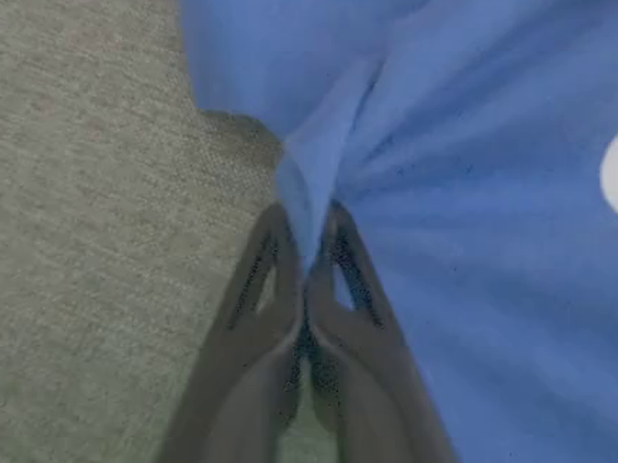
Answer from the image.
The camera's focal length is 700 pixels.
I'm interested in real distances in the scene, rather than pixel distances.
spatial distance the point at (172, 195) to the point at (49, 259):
2.9 centimetres
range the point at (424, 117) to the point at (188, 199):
5.3 centimetres
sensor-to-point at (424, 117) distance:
14.6 centimetres
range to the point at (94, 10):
16.1 centimetres
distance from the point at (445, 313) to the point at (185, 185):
6.0 centimetres
